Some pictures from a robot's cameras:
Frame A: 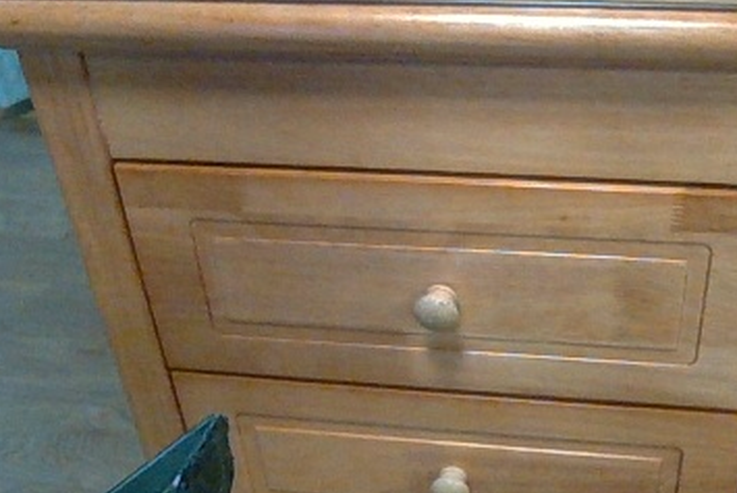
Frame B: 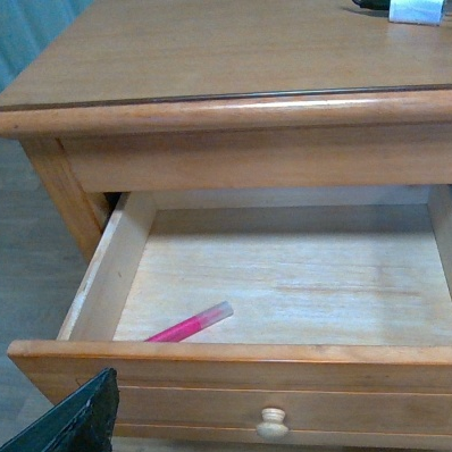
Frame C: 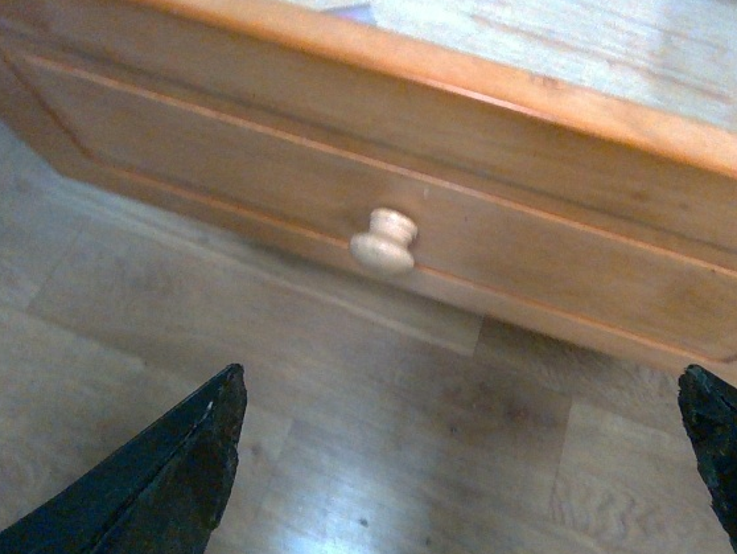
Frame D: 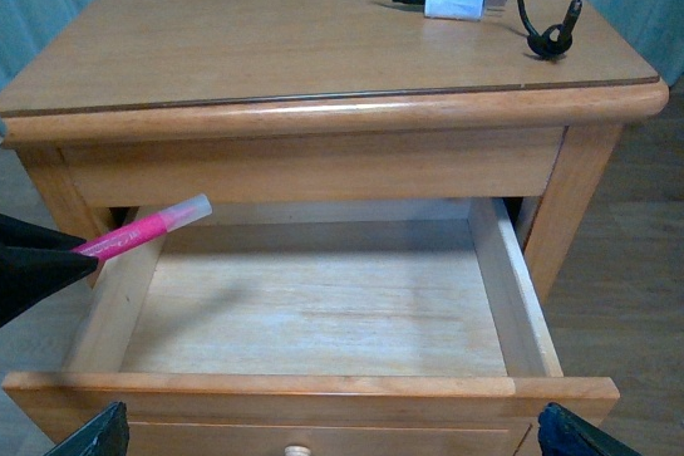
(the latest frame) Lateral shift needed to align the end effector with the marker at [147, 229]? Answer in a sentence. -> My estimate is 0.096 metres to the left.
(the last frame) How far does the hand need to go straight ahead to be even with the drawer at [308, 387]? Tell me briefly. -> About 0.149 metres, forward only.
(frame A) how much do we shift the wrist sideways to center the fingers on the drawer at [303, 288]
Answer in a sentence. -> It comes to 0.121 metres to the left.
